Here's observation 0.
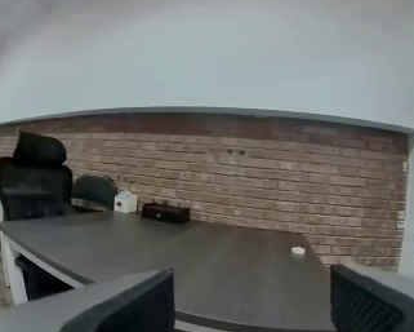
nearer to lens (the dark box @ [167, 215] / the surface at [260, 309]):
surface at [260, 309]
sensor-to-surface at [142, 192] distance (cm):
132.7
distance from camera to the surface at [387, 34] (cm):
80.2
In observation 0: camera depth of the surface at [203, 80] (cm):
114.4
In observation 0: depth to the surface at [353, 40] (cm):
88.0
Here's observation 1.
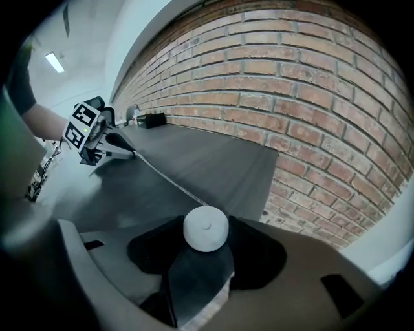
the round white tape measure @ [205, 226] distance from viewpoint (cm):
9.1
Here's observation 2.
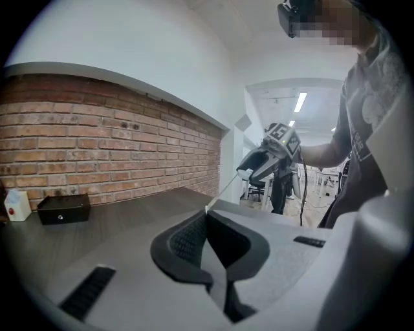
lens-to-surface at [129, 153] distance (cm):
49.3
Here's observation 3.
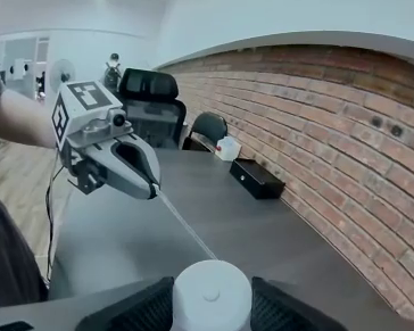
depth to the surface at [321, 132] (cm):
59.7
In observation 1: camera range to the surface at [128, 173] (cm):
18.5
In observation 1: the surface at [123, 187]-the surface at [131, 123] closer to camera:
surface at [123, 187]
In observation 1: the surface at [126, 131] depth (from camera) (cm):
55.5
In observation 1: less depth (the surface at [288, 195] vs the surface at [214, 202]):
surface at [214, 202]
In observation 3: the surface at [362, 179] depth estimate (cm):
44.6
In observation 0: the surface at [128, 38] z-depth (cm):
141.7
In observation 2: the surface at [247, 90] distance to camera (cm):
127.2
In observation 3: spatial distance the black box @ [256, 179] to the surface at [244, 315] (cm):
65.5
